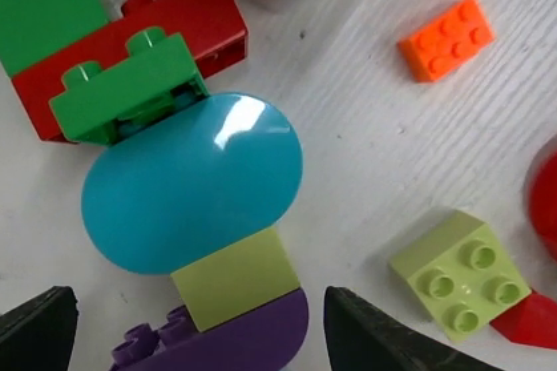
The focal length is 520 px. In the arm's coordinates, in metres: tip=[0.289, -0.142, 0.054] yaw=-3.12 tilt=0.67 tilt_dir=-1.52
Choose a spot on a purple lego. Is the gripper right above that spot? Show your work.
Purple lego: at (169, 370)
Spot straight below the gripper: (196, 298)
Error right in the image ≈ -0.007 m
Error up in the image ≈ -0.019 m
Image right, in the arm's axes = (cos(yaw), sin(yaw)) = (cos(-3.12), sin(-3.12)) = (-1.000, -0.022)
Image up, in the arm's axes = (-sin(yaw), cos(yaw)) = (0.022, -1.000)
Move = error right × image right + error up × image up = -0.007 × (-1.000, -0.022) + (-0.019) × (0.022, -1.000) = (0.007, 0.019) m
Target = tip + move = (0.289, -0.142) + (0.007, 0.019) = (0.296, -0.123) m
Length of the move = √(0.007² + 0.019²) = 0.02025 m
Lined up (within 0.02 m)? 0.02025 ≥ 0.02, so no
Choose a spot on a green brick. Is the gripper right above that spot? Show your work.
Green brick: at (108, 104)
Spot straight below the gripper: (196, 298)
Error right in the image ≈ -0.016 m
Error up in the image ≈ 0.053 m
Image right, in the arm's axes = (cos(yaw), sin(yaw)) = (cos(-3.12), sin(-3.12)) = (-1.000, -0.022)
Image up, in the arm's axes = (-sin(yaw), cos(yaw)) = (0.022, -1.000)
Move = error right × image right + error up × image up = -0.016 × (-1.000, -0.022) + 0.053 × (0.022, -1.000) = (0.017, -0.053) m
Target = tip + move = (0.289, -0.142) + (0.017, -0.053) = (0.306, -0.195) m
Length of the move = √(0.017² + (-0.053)²) = 0.056 m
Lined up (within 0.02 m)? 0.056 ≥ 0.02, so no
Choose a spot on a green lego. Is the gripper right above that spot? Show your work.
Green lego: at (459, 270)
Spot straight below the gripper: (196, 298)
Error right in the image ≈ 0.086 m
Error up in the image ≈ 0.001 m
Image right, in the arm's axes = (cos(yaw), sin(yaw)) = (cos(-3.12), sin(-3.12)) = (-1.000, -0.022)
Image up, in the arm's axes = (-sin(yaw), cos(yaw)) = (0.022, -1.000)
Move = error right × image right + error up × image up = 0.086 × (-1.000, -0.022) + 0.001 × (0.022, -1.000) = (-0.086, -0.003) m
Target = tip + move = (0.289, -0.142) + (-0.086, -0.003) = (0.203, -0.145) m
Length of the move = √((-0.086)² + (-0.003)²) = 0.086 m
Lined up (within 0.02 m)? 0.086 ≥ 0.02, so no
